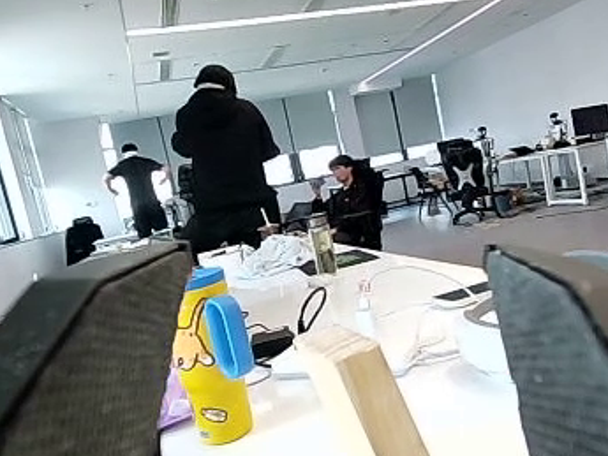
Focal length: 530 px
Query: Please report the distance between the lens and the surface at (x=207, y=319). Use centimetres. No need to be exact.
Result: 63
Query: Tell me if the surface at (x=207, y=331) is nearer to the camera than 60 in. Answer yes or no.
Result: yes
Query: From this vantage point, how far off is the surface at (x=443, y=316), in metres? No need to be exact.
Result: 0.93
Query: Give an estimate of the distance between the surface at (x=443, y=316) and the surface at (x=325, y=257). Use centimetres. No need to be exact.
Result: 64
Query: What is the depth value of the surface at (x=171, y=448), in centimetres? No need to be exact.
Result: 68
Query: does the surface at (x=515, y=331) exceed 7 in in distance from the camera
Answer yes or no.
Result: no
